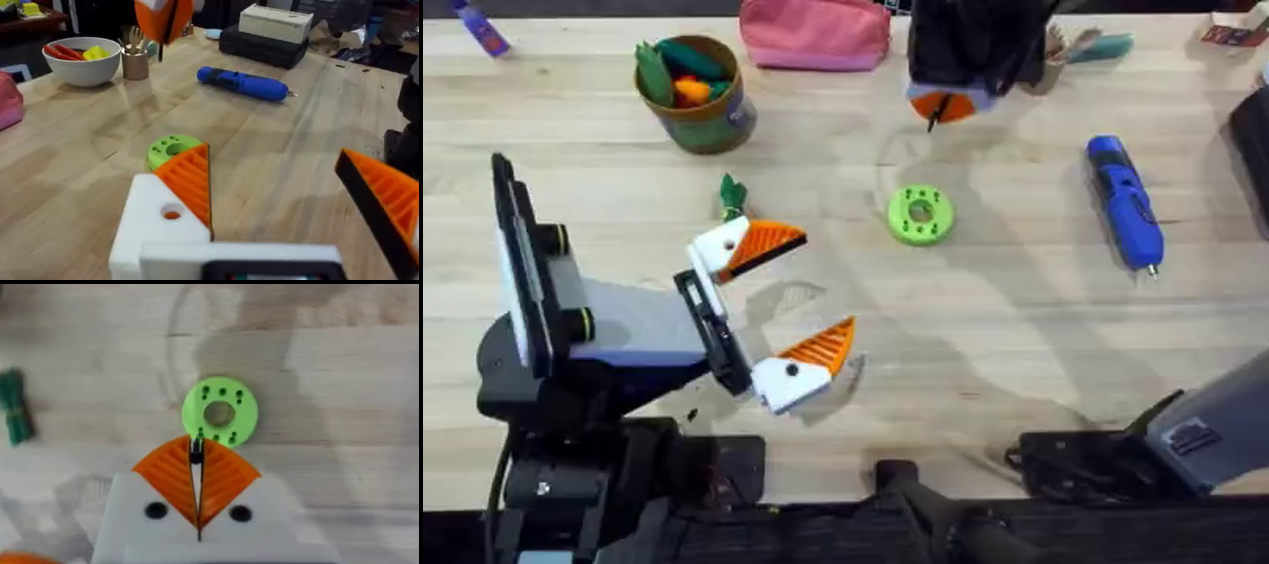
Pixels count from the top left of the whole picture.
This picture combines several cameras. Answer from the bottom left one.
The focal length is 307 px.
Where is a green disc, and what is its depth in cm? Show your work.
Pixel: (219, 411)
Endpoints: (184, 401), (257, 420)
Apparent span = √((257 - 184)² + (420 - 401)²) = 75 px
Actual span ≈ 8.7 cm
Distance from the camera = focal length · actual span / apparent span = 307 · 8.7 / 75 = 35.6 cm
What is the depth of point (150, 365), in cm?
36.7
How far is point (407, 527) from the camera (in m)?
0.404
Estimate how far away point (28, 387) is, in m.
0.392
